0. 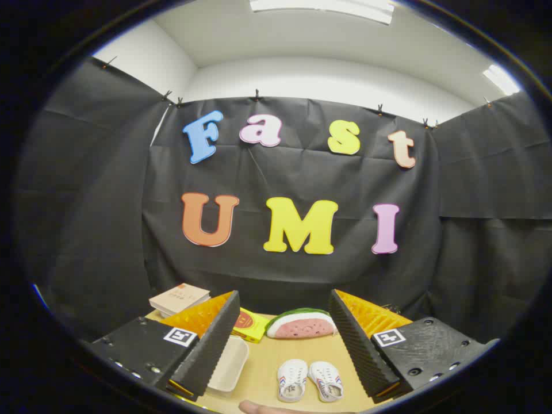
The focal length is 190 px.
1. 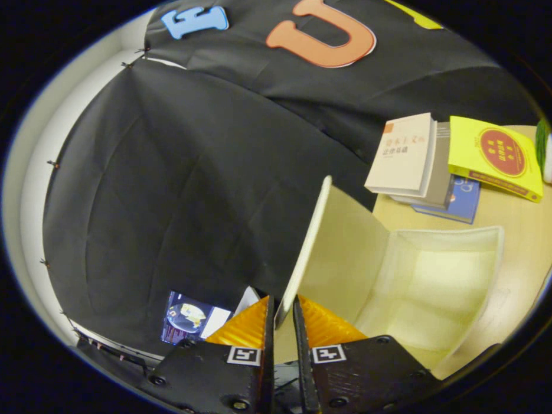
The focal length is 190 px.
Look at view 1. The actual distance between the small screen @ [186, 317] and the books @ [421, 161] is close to 101.8 centimeters.
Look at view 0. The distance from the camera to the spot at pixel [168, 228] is 89.5 centimeters.
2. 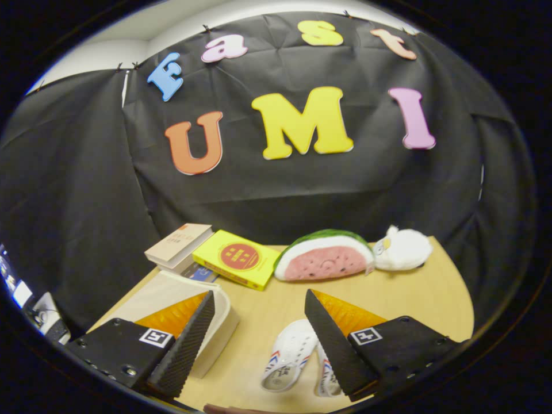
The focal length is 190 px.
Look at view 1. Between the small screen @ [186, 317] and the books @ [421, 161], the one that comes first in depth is the books.
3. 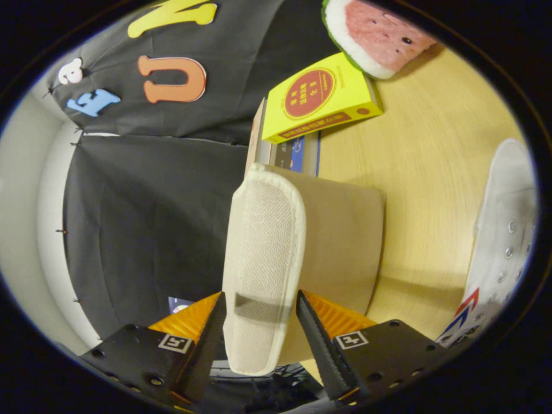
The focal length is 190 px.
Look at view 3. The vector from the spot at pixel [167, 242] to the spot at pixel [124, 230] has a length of 29.1 centimeters.
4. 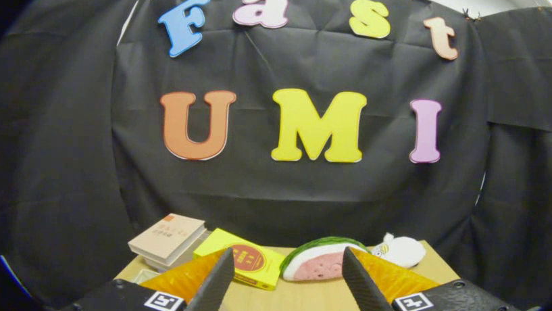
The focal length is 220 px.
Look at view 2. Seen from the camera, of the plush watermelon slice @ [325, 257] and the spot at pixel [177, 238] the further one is the spot at pixel [177, 238].
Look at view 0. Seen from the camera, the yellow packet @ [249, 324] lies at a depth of 56.7 centimeters.
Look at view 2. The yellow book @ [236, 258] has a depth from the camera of 51.9 centimeters.
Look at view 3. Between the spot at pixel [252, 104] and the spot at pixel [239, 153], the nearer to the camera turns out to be the spot at pixel [252, 104].
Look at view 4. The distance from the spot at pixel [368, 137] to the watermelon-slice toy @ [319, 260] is 53.2 centimeters.
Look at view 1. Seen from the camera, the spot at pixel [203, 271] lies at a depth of 68.0 centimeters.
